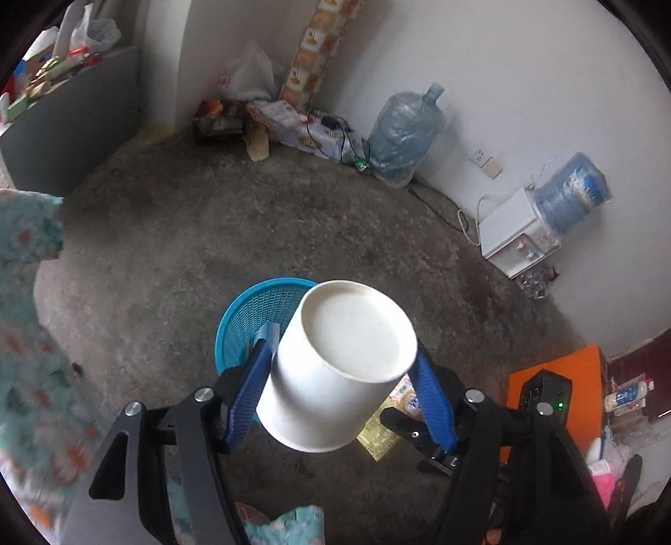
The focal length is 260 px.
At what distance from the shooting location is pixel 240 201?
72.1 centimetres

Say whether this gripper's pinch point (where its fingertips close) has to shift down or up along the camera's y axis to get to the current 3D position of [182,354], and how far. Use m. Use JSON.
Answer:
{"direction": "down", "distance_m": 0.125}

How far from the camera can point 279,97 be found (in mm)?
886

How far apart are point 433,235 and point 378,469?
882 mm

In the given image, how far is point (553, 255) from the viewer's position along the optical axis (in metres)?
1.17

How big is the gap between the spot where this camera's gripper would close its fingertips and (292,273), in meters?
0.57

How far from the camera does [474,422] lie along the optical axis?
2.40 inches

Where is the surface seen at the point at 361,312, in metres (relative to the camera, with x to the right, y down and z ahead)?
(0.011, 0.012, 0.109)

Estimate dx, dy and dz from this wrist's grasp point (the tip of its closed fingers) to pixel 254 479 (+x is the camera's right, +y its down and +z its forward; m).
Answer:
(-0.182, 0.405, 0.302)

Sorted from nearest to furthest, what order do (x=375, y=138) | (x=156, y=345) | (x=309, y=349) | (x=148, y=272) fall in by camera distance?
(x=309, y=349) < (x=156, y=345) < (x=148, y=272) < (x=375, y=138)

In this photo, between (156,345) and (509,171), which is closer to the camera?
(156,345)

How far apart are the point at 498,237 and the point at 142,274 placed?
1.41m

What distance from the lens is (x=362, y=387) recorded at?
0.277 ft

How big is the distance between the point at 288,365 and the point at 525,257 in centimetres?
135.7

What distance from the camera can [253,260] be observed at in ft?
2.16

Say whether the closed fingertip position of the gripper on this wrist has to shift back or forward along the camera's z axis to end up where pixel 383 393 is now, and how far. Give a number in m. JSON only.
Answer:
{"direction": "back", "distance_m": 0.038}

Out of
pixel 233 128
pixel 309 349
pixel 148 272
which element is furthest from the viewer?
pixel 233 128

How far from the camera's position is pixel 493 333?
3.052 ft

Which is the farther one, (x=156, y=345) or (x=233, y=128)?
(x=233, y=128)

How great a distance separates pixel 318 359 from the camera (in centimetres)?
8.4

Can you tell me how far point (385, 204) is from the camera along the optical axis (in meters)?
0.97

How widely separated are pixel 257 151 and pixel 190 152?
0.826 ft

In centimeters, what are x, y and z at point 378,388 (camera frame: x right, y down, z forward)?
(1.5, 3.8, 8.7)

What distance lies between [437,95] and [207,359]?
45.29 inches

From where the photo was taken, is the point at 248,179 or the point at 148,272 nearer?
the point at 148,272

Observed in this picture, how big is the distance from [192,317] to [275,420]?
20.60 inches

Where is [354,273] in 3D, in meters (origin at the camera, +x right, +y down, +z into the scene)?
(0.055, -0.027, 0.766)
